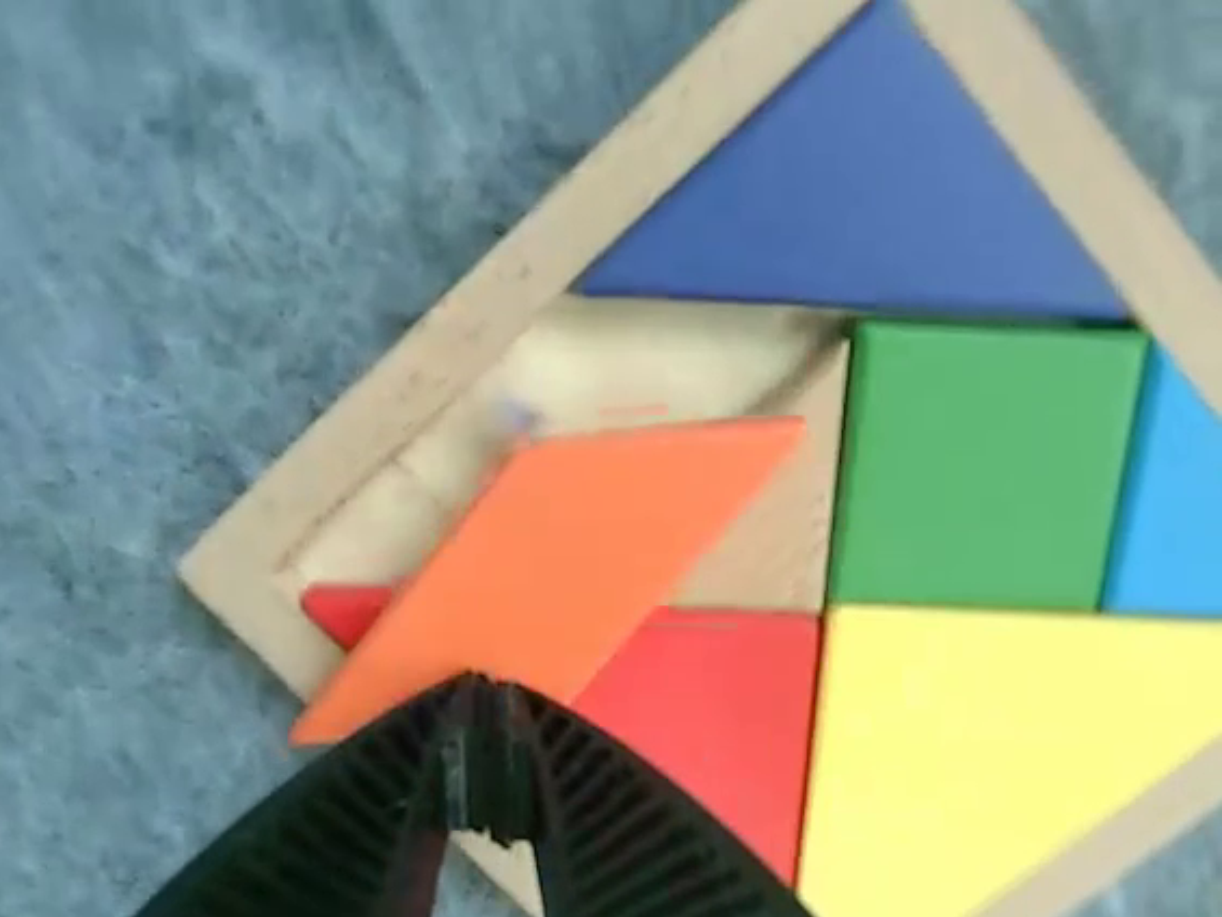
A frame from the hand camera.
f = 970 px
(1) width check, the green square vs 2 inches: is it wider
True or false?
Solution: false
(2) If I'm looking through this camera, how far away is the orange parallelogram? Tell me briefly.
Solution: About 4.9 inches.
